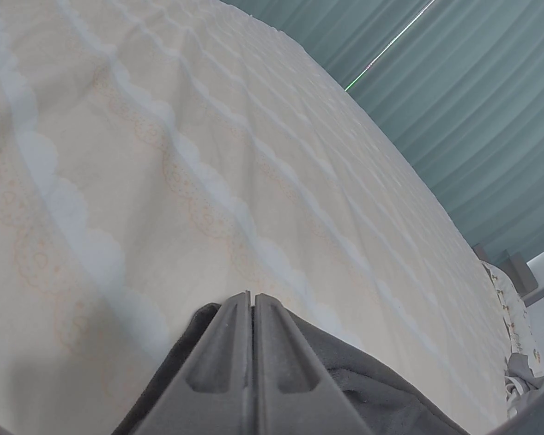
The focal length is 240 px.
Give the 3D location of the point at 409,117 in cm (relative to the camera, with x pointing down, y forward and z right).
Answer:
(-53.0, 117.2, 78.7)

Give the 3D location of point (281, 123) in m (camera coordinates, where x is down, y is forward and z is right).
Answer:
(-0.099, 0.243, 0.012)

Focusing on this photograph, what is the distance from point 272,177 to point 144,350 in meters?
0.137

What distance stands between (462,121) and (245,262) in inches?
59.50

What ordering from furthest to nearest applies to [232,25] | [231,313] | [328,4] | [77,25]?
[328,4] > [232,25] > [77,25] > [231,313]

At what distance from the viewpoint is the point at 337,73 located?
1211 millimetres

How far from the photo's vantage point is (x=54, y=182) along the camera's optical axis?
71 mm

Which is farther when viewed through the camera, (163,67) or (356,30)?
(356,30)

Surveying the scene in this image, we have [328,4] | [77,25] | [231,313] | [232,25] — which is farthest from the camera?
[328,4]

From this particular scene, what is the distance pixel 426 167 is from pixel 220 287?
1.518 metres

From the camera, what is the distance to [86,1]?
128 mm

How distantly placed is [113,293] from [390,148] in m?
0.905

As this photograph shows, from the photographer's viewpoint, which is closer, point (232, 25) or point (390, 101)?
point (232, 25)

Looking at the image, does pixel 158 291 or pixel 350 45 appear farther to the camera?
pixel 350 45

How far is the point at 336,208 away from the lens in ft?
0.717

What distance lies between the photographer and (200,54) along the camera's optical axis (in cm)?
21.2

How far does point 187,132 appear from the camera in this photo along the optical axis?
0.138 metres

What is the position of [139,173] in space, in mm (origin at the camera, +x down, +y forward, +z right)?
(-19, 102, -62)

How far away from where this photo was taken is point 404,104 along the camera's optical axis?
3.778 ft

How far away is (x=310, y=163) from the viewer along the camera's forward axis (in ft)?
0.773

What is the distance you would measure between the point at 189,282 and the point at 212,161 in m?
0.076

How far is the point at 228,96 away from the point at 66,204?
0.563 ft

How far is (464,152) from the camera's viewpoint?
1127mm
